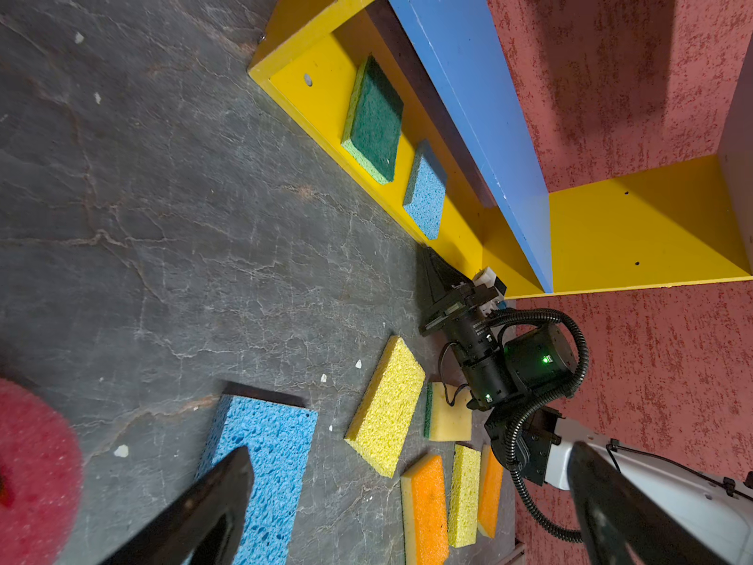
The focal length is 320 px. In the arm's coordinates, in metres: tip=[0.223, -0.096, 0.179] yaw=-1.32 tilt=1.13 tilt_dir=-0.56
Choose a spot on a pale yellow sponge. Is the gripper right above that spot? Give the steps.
Pale yellow sponge: pixel (377, 432)
Where the gripper would land: (154, 410)
Offset right in the image ≈ 0.190 m
Offset up in the image ≈ -0.044 m
Image right, in the arm's axes = (cos(yaw), sin(yaw)) = (cos(-1.32), sin(-1.32)) = (0.248, -0.969)
Image up, in the arm's axes = (-sin(yaw), cos(yaw)) = (0.969, 0.248)
Move = offset right × image right + offset up × image up = 0.190 × (0.248, -0.969) + (-0.044) × (0.969, 0.248) = (0.004, -0.195) m
Goal = tip + move = (0.223, -0.096) + (0.004, -0.195) = (0.227, -0.291) m
Distance to move = √(0.004² + (-0.195)²) = 0.195 m
Lined up (within 0.02 m)? 0.195 ≥ 0.02, so no
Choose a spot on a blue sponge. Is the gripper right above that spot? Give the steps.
Blue sponge: pixel (268, 426)
Where the gripper would land: (154, 410)
Offset right in the image ≈ 0.065 m
Offset up in the image ≈ -0.018 m
Image right, in the arm's axes = (cos(yaw), sin(yaw)) = (cos(-1.32), sin(-1.32)) = (0.248, -0.969)
Image up, in the arm's axes = (-sin(yaw), cos(yaw)) = (0.969, 0.248)
Move = offset right × image right + offset up × image up = 0.065 × (0.248, -0.969) + (-0.018) × (0.969, 0.248) = (-0.001, -0.067) m
Goal = tip + move = (0.223, -0.096) + (-0.001, -0.067) = (0.222, -0.163) m
Distance to move = √((-0.001)² + (-0.067)²) = 0.067 m
Lined up (within 0.02 m)? 0.067 ≥ 0.02, so no
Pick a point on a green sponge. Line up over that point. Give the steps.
Green sponge: pixel (371, 136)
Where the gripper would land: (154, 410)
Offset right in the image ≈ 0.150 m
Offset up in the image ≈ 0.242 m
Image right, in the arm's axes = (cos(yaw), sin(yaw)) = (cos(-1.32), sin(-1.32)) = (0.248, -0.969)
Image up, in the arm's axes = (-sin(yaw), cos(yaw)) = (0.969, 0.248)
Move = offset right × image right + offset up × image up = 0.150 × (0.248, -0.969) + 0.242 × (0.969, 0.248) = (0.272, -0.085) m
Goal = tip + move = (0.223, -0.096) + (0.272, -0.085) = (0.495, -0.181) m
Distance to move = √(0.272² + (-0.085)²) = 0.285 m
Lined up before the move (within 0.02 m)? 0.285 ≥ 0.02, so no
